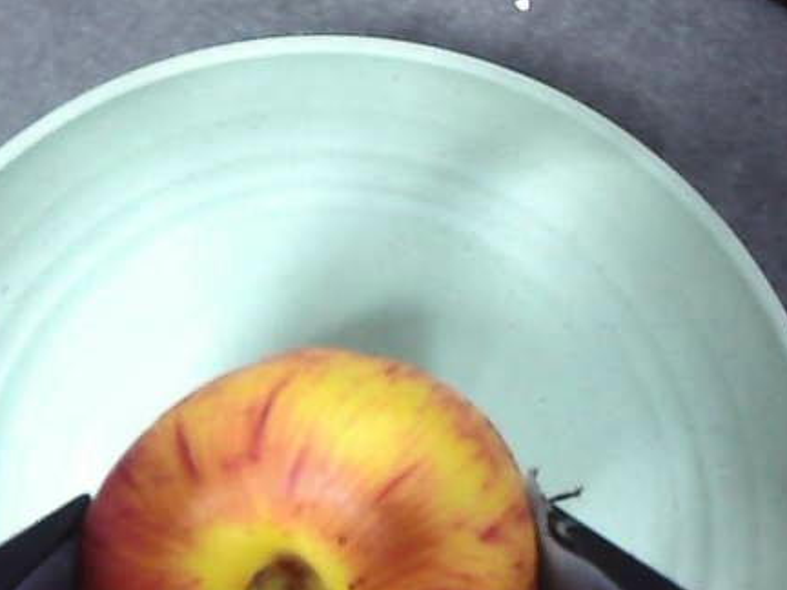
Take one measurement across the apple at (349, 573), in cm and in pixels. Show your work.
Real size ~ 6.1 cm
Edges: (82, 573), (536, 573)
Apparent size = 536 - 82 = 454 px
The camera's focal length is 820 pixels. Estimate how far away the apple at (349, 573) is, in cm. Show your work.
Distance = focal length * real size / apparent size = 820 * 6.1 / 454 = 11.0 cm
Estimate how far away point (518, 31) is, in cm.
19.0
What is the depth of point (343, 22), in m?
0.192
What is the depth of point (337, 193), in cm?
18.6
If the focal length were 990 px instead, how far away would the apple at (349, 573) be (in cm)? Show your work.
Distance = focal length * real size / apparent size = 990 * 6.1 / 454 = 13.3 cm
